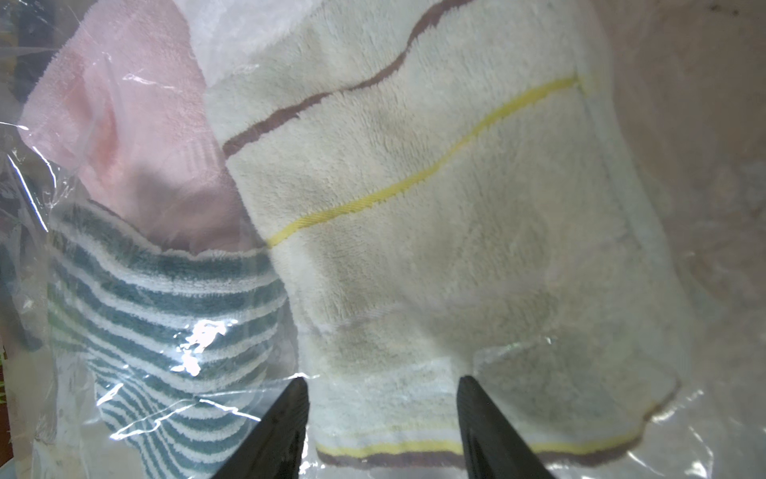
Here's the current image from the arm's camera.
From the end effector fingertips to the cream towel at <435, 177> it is 7.8 centimeters.
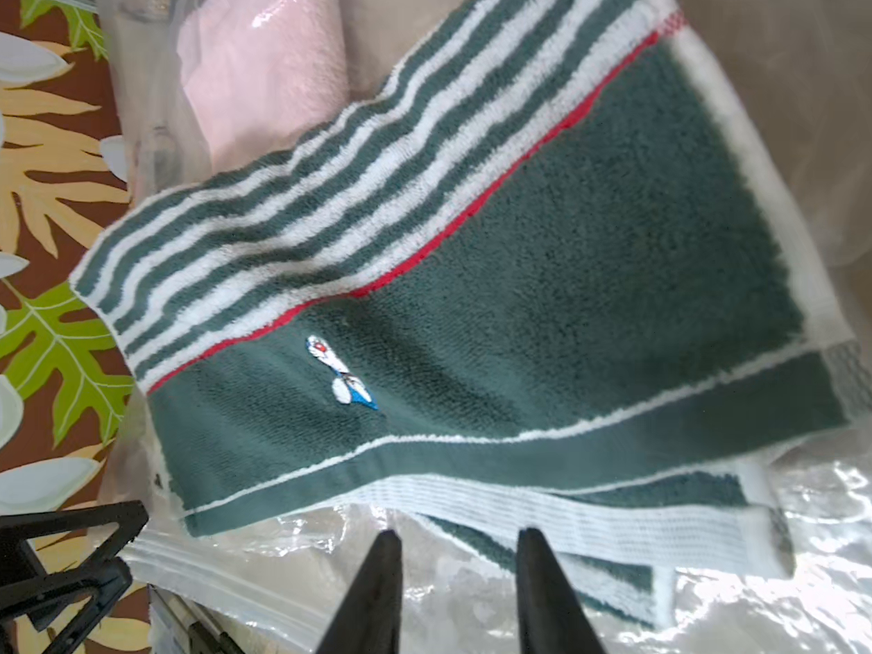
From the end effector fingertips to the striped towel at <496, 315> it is 6.6 centimeters.
